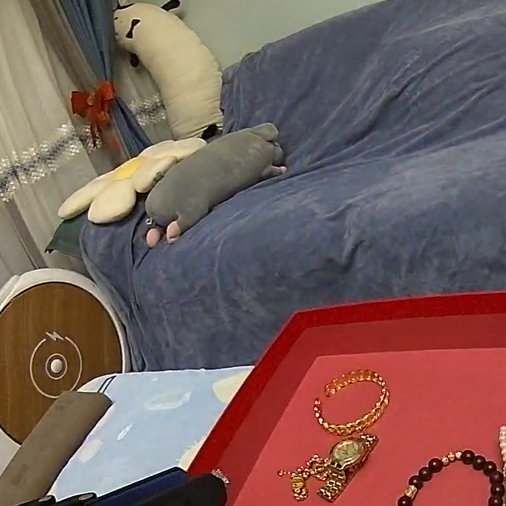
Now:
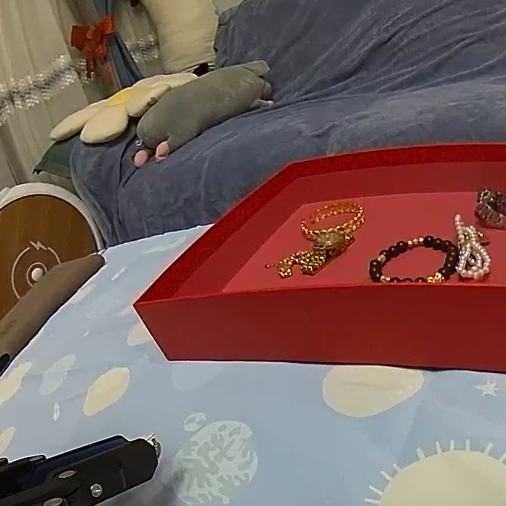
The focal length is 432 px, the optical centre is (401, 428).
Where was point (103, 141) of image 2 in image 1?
[112, 220]
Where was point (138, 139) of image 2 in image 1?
[148, 217]
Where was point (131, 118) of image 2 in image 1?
[138, 194]
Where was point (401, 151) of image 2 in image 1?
[427, 301]
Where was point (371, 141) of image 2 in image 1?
[391, 224]
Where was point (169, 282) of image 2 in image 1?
out of view
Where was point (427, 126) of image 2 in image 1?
[452, 204]
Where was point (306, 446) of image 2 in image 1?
out of view
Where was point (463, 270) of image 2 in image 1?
out of view
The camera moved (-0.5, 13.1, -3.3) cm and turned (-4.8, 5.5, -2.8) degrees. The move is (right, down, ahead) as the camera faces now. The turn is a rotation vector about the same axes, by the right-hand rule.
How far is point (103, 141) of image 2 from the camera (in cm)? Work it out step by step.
Same point in image 1: (112, 220)
Lens distortion: too large to triangulate
Depth by eye: about 80.1 cm
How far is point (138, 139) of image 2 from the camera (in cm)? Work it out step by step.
Same point in image 1: (148, 217)
Lens distortion: too large to triangulate
Depth by eye: about 85.2 cm
